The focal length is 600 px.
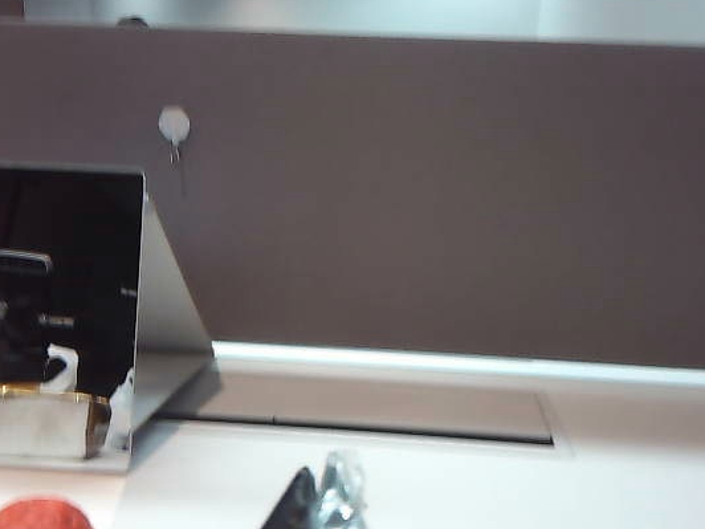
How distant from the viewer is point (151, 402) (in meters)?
0.538

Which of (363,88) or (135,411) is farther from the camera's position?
(363,88)

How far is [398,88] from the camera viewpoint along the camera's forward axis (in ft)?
1.876

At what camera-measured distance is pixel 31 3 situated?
416.3 centimetres

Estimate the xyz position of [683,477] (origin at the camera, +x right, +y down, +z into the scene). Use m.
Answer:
(0.267, 0.172, 0.485)

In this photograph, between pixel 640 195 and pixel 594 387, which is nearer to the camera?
pixel 640 195

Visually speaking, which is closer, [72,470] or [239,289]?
[72,470]

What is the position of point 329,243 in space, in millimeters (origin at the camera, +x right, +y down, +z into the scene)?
(-24, -22, 630)

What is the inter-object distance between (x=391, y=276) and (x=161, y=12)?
402.0 cm

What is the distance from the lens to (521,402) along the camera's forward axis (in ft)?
1.970

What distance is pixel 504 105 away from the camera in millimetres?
567

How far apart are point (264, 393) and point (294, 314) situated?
0.307 feet

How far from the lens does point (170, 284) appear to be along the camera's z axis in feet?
1.833

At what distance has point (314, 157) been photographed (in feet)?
1.974

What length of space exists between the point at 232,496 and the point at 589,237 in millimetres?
408

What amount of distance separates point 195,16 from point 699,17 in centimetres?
308.2

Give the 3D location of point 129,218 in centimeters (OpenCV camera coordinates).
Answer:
(-17.4, -3.6, 47.8)

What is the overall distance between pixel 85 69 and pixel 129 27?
6.2cm

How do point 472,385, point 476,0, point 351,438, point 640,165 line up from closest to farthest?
point 351,438 < point 640,165 < point 472,385 < point 476,0

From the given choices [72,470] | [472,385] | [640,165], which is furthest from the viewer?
[472,385]

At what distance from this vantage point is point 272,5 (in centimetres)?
386.9

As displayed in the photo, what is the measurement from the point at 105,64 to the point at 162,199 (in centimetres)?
14.0

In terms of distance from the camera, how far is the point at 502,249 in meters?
0.613
